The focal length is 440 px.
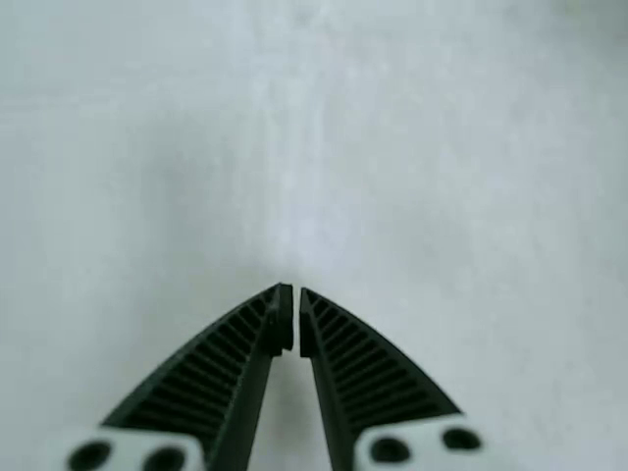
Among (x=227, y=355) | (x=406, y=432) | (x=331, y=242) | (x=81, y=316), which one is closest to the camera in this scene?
(x=406, y=432)

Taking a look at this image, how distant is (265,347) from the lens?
0.114 m

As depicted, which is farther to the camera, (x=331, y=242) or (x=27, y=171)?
(x=27, y=171)

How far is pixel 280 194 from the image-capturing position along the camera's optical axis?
0.163m

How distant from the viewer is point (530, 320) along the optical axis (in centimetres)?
12.9

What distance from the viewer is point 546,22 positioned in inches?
5.72

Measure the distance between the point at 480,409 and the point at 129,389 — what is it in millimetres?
124

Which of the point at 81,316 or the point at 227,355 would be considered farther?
the point at 81,316

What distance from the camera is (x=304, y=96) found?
168mm

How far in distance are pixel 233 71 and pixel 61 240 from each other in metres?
0.103

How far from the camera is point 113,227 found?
0.184 m

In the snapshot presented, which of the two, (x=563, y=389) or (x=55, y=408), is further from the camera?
(x=55, y=408)

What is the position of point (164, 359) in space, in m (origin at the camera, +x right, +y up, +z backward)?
(-0.056, -0.046, -0.164)

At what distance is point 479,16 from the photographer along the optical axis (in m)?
0.153

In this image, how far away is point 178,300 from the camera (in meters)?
0.168

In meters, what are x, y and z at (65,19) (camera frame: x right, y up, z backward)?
(-0.123, 0.107, -0.219)

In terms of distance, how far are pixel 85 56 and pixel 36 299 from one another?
0.114 metres

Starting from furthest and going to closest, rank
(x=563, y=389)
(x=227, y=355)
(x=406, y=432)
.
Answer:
(x=563, y=389), (x=227, y=355), (x=406, y=432)

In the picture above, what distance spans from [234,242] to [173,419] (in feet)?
0.290

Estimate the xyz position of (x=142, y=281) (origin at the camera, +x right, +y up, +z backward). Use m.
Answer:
(-0.068, -0.018, -0.175)

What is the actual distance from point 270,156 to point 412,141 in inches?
2.08

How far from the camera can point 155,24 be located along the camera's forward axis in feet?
0.653

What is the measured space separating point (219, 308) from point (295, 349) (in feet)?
0.112
